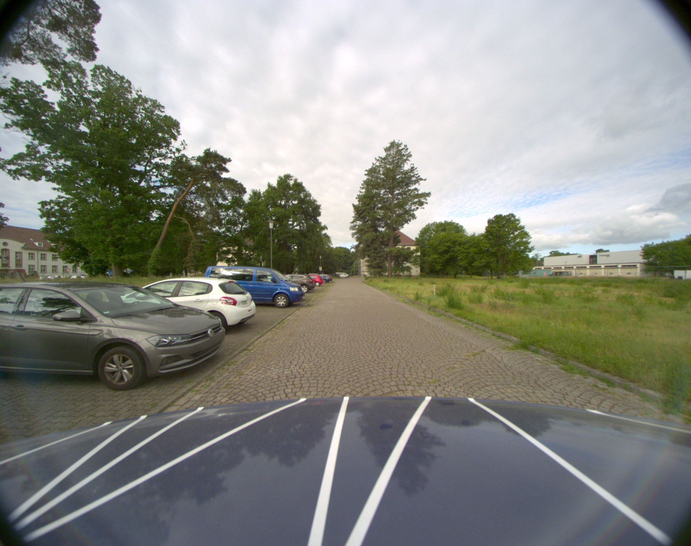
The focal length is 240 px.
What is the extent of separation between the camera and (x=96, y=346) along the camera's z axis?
3264 millimetres

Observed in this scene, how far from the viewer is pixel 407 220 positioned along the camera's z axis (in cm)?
5438

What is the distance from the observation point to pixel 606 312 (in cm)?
832

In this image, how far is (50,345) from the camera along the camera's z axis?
10.6 ft

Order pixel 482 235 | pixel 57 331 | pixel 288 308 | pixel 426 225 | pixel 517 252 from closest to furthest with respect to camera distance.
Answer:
pixel 57 331, pixel 288 308, pixel 517 252, pixel 482 235, pixel 426 225

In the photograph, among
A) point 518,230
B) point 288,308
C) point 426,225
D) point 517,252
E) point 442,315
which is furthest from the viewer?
point 426,225

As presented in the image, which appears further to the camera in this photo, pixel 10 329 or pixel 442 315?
pixel 442 315

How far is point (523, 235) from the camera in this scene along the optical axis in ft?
130

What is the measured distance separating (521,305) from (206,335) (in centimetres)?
1235

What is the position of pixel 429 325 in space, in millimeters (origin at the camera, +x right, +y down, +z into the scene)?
(2684, 1626, 7932)

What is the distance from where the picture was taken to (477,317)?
26.8 ft

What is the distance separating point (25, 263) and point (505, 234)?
126329 millimetres

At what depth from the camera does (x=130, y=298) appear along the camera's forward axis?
4.57m

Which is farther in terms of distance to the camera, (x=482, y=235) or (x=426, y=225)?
(x=426, y=225)

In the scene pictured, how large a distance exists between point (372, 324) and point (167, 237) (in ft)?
123

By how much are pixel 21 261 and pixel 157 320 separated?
4541 inches

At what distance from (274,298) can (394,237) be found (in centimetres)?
4461

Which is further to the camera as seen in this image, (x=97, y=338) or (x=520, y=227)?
(x=520, y=227)

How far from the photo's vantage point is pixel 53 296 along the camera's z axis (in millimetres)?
3715

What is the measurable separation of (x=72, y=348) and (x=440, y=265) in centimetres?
5788

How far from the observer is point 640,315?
7.79 m

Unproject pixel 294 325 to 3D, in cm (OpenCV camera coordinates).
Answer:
(-177, 170, 829)

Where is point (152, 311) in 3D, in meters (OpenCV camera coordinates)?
(-3.59, 0.66, 4.48)
